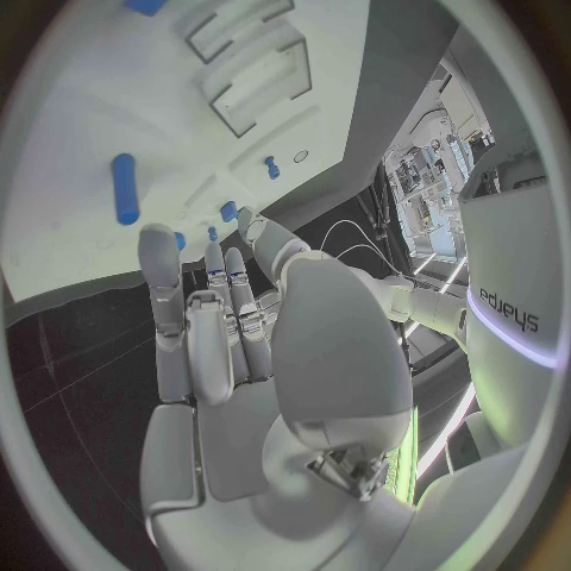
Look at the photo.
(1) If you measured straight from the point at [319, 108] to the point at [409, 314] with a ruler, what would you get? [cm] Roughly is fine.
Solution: The distance is about 51 centimetres.
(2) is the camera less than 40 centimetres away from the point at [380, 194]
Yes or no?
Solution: no
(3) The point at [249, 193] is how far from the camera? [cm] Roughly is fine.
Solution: About 23 centimetres from the camera.
